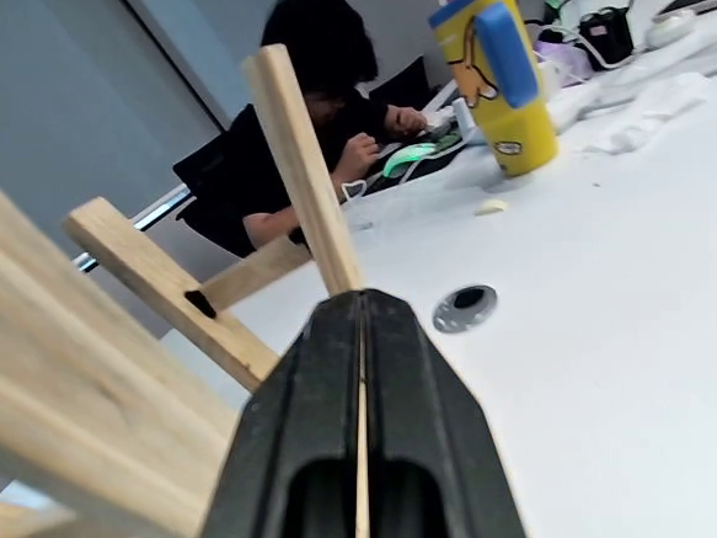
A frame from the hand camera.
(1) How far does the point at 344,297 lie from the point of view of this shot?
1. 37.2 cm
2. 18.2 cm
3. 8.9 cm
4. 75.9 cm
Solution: 3
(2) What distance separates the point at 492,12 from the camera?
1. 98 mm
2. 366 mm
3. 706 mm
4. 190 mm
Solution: 2
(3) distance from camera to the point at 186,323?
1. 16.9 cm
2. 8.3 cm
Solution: 1
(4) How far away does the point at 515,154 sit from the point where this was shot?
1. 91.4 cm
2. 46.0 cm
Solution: 2
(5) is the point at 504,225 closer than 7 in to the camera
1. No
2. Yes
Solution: 1
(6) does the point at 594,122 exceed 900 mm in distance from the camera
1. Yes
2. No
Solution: 2
